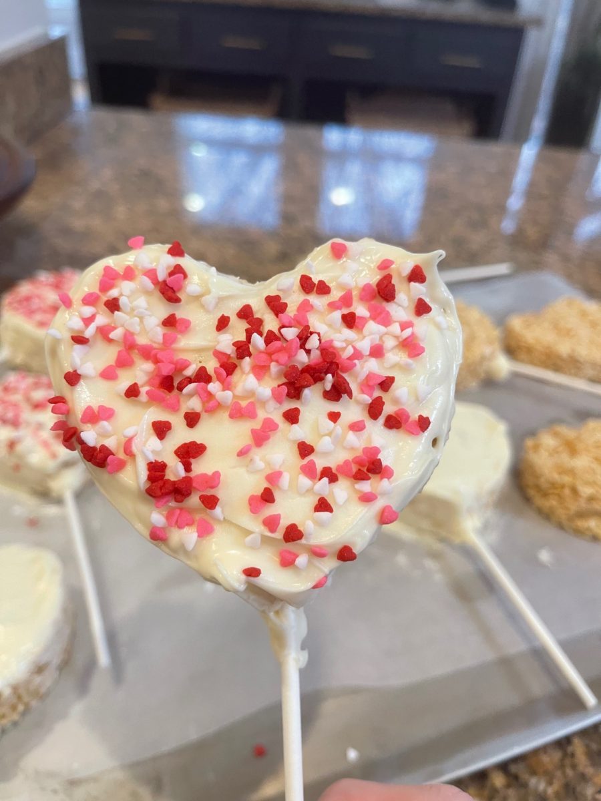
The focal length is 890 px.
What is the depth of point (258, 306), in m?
0.27
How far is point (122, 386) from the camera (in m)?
0.26
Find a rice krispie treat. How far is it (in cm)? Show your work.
Position in the image: (479, 348)
Edge pixels: (473, 306), (484, 380)
Size in the image = √((484 - 473)² + (380 - 306)²) = 75 px
True size ≈ 3.6 cm
Depth = focal length · true size / size in the image = 890 · 3.6 / 75 = 42.7 cm
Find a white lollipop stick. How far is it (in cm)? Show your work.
Position in the image: (88, 581)
Edge pixels: (67, 490), (105, 666)
Size in the image = √((105 - 67)² + (666 - 490)²) = 180 px
True size ≈ 6.9 cm
Depth = focal length · true size / size in the image = 890 · 6.9 / 180 = 34.1 cm
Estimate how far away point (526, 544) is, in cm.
37.5
